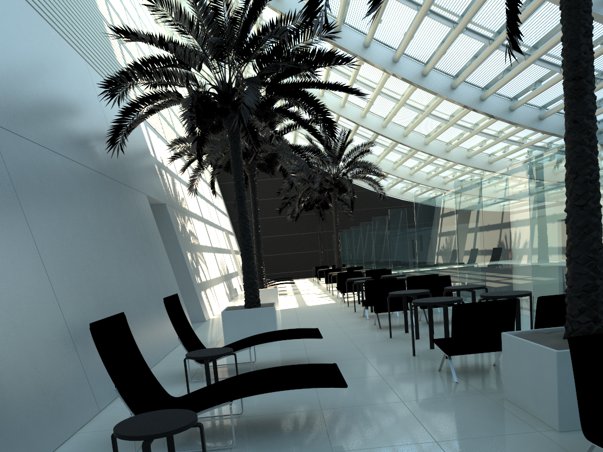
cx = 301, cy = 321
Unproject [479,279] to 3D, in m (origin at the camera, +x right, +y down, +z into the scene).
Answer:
(3.32, -0.79, 9.57)

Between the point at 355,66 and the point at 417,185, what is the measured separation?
45.5ft

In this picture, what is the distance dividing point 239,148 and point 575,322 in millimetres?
7158

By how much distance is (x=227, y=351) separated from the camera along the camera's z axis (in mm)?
5970

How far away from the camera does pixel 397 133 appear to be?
21.4 m

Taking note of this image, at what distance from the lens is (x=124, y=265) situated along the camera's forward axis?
835 cm

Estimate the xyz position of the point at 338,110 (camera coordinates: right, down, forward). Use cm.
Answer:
(154, -869, 2117)

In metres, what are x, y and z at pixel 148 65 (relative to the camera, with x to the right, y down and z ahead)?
(-2.76, -4.63, 9.26)

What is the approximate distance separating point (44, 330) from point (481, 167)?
20.5 metres

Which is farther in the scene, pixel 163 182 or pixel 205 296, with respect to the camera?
pixel 205 296

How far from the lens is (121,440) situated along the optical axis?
15.5 ft

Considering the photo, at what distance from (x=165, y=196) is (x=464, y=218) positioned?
8121mm

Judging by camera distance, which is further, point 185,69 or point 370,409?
point 185,69

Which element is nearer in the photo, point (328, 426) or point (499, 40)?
point (328, 426)

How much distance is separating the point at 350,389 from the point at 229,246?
2445 cm

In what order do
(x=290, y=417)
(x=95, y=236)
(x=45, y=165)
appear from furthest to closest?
(x=95, y=236) → (x=45, y=165) → (x=290, y=417)

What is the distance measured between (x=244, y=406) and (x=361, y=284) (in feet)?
29.7

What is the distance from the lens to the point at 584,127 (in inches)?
166

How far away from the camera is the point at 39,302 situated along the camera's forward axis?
5.20 m

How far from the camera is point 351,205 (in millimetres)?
24489

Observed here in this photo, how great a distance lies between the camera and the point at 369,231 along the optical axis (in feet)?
67.7

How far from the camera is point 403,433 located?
4278mm

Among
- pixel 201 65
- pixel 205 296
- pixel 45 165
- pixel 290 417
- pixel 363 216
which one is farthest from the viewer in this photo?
pixel 363 216
